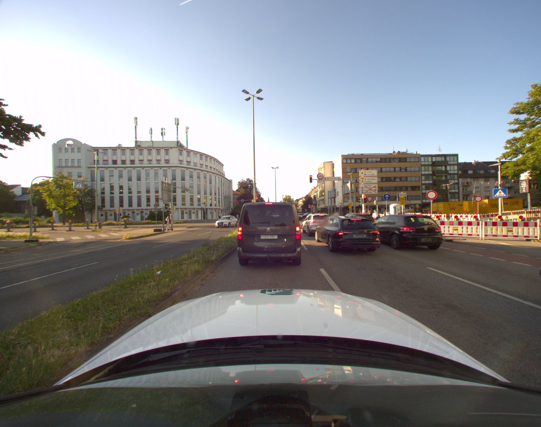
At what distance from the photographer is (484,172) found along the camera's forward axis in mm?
62106

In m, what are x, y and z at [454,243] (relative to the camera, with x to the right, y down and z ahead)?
(8.67, 1.49, 9.77)

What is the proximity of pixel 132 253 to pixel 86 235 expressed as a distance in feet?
68.4

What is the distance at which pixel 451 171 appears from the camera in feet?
198

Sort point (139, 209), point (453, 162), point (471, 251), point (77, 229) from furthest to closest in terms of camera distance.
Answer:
point (453, 162)
point (139, 209)
point (77, 229)
point (471, 251)

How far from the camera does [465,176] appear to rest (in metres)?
60.0

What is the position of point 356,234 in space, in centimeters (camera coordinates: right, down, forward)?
(296, 81, 732)

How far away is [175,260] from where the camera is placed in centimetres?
594

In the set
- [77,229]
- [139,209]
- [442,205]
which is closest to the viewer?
[77,229]

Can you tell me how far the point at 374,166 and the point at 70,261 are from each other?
65432mm

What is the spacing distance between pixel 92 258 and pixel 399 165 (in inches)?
2741

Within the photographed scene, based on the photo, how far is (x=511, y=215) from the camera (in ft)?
68.5

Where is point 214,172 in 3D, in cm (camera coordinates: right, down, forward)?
(-1986, -1302, 6757)

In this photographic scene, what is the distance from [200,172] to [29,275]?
60835mm

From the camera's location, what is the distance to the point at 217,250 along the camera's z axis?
310 inches

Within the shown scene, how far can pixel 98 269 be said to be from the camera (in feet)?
20.0

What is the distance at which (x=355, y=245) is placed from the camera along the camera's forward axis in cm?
719

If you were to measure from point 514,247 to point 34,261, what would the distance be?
19458 mm

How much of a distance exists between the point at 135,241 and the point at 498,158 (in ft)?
96.5

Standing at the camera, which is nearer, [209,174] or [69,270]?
[69,270]

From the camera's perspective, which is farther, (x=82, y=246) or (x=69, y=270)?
(x=82, y=246)

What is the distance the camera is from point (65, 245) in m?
14.2
